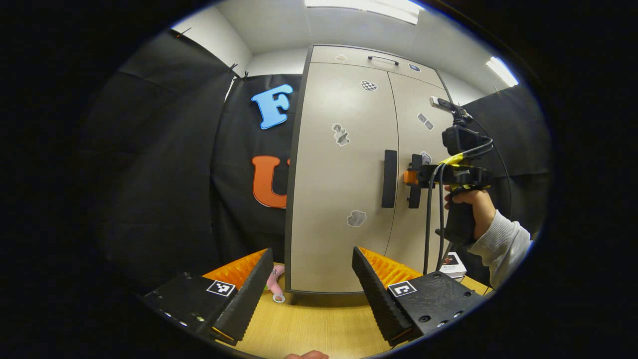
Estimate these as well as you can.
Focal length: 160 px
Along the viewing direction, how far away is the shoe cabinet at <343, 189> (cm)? 36.4
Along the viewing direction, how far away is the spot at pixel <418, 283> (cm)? 6.2
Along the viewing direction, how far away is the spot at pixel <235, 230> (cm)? 76.8
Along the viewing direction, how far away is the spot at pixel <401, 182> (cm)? 35.9
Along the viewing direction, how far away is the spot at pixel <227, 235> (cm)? 74.8
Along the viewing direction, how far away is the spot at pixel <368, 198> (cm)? 36.2
